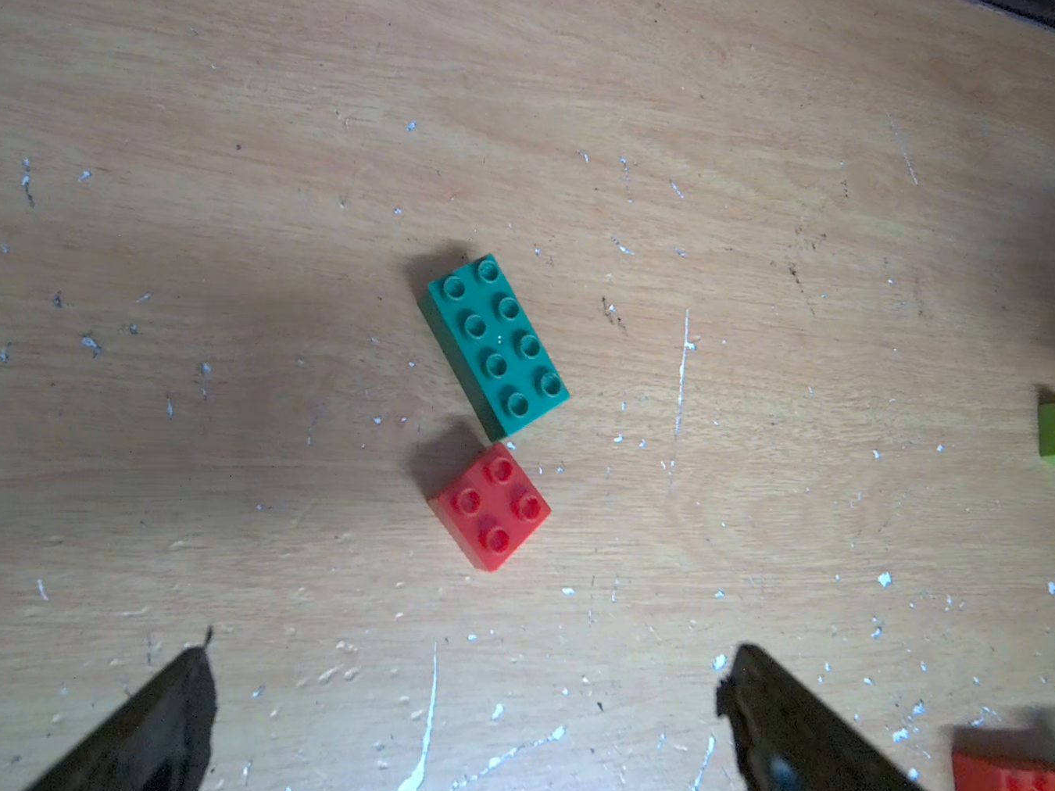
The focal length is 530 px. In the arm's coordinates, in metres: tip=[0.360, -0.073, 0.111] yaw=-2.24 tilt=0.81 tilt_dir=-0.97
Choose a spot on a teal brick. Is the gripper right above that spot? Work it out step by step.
Teal brick: pixel (497, 345)
Where the gripper would land: (369, 606)
Error right in the picture ≈ 0.043 m
Error up in the picture ≈ 0.091 m
Picture right, in the arm's axes = (cos(yaw), sin(yaw)) = (cos(-2.24), sin(-2.24)) = (-0.620, -0.784)
Picture up, in the arm's axes = (-sin(yaw), cos(yaw)) = (0.784, -0.620)
Move = error right × picture right + error up × picture up = 0.043 × (-0.620, -0.784) + 0.091 × (0.784, -0.620) = (0.045, -0.090) m
Target = tip + move = (0.360, -0.073) + (0.045, -0.090) = (0.405, -0.163) m
Distance to move = √(0.045² + (-0.090)²) = 0.101 m
Lined up (within 0.02 m)? 0.101 ≥ 0.02, so no
